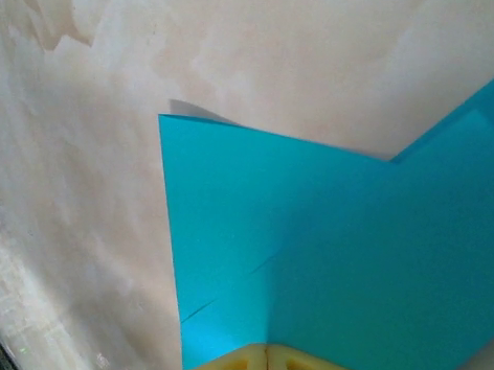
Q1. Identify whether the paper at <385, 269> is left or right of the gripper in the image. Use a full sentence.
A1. The lateral correction needed for the paper at <385, 269> is to the right.

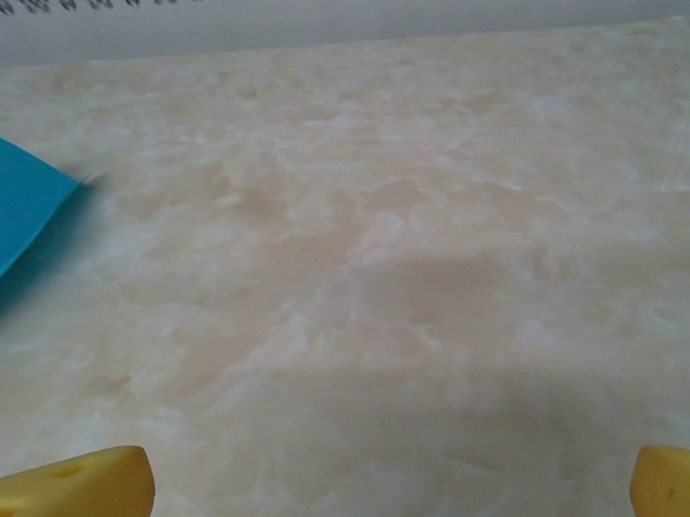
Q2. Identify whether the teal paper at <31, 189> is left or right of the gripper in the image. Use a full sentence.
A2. The lateral correction needed for the teal paper at <31, 189> is to the left.

